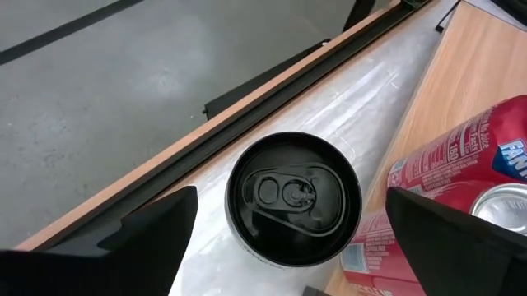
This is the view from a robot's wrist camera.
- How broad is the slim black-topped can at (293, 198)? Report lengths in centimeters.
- 5.4 centimeters
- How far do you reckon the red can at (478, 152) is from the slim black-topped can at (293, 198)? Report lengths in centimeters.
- 10.6 centimeters
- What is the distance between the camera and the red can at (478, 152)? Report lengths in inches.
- 5.4 inches
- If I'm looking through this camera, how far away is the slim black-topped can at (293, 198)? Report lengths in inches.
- 4.1 inches
